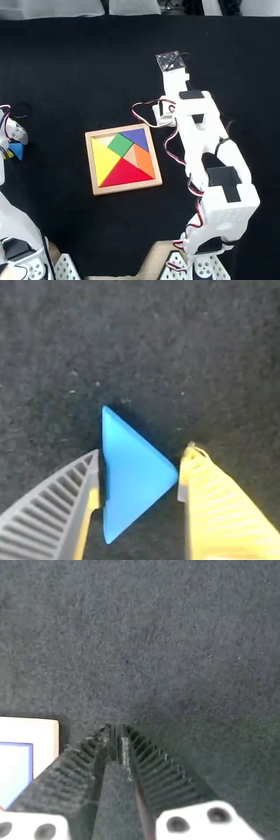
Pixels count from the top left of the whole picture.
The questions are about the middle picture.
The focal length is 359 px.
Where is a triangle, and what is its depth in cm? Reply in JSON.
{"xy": [133, 473], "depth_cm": 10.9}
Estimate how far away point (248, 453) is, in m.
0.117
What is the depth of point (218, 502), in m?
0.099
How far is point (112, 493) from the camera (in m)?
0.112
